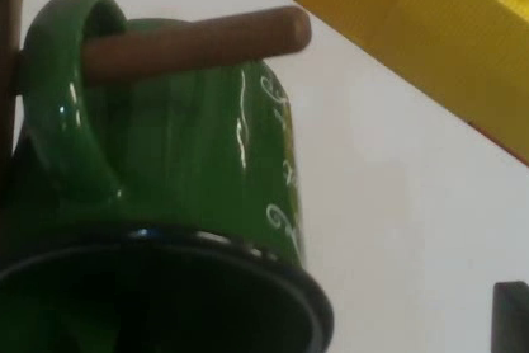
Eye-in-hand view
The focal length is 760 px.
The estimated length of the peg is 4.5 cm.
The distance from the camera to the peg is 14.8 cm.
